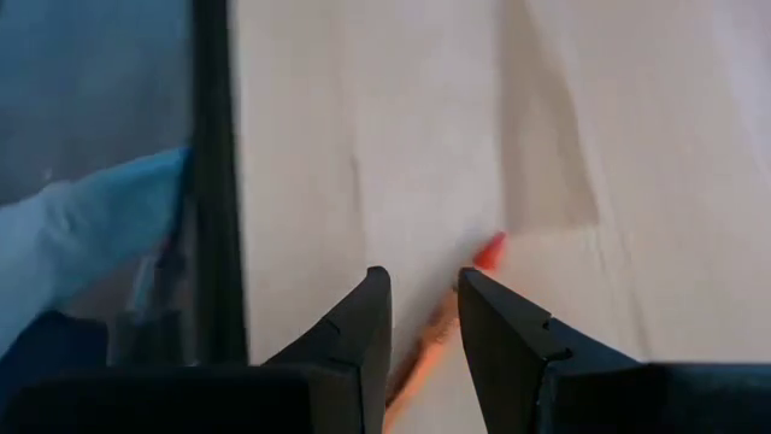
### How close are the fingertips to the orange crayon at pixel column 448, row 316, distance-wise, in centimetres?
~2.8 centimetres

